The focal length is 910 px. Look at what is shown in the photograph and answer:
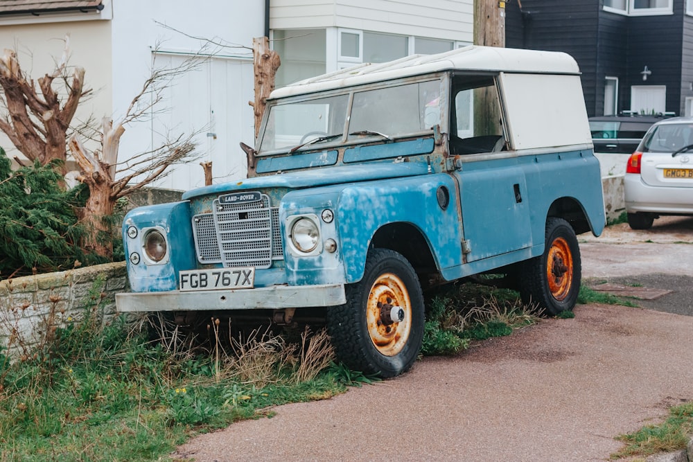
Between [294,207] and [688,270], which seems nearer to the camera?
[294,207]

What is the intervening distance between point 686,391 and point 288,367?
8.59 feet

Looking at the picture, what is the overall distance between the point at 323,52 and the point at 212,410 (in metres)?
11.0

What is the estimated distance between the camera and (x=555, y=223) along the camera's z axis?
8.35 meters

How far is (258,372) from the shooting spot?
597 cm

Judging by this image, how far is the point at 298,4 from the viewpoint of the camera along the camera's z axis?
1516 centimetres

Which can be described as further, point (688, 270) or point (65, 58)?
point (688, 270)

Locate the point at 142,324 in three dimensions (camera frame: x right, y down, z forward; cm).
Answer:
(-154, 71, 691)

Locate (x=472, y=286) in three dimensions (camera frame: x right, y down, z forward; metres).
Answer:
(1.24, 0.54, 8.98)

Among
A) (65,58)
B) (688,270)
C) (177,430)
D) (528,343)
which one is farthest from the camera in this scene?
(688,270)

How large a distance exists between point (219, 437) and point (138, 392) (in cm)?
103

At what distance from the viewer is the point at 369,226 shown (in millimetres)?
5930

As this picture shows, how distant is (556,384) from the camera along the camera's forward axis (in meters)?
6.05

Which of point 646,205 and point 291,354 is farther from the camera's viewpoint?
point 646,205

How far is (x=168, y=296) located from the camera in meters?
6.21

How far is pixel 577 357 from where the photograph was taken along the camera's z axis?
22.3 ft

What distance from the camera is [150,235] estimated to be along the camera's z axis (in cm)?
659

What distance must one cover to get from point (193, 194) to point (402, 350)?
6.06 feet

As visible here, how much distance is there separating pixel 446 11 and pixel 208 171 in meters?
9.25

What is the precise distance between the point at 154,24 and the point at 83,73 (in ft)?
15.2

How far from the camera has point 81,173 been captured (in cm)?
800

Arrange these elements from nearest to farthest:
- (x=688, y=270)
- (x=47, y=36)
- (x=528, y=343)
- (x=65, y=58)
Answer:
(x=528, y=343) < (x=65, y=58) < (x=688, y=270) < (x=47, y=36)

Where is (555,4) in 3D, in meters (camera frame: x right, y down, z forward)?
(5.61, -6.09, 24.56)
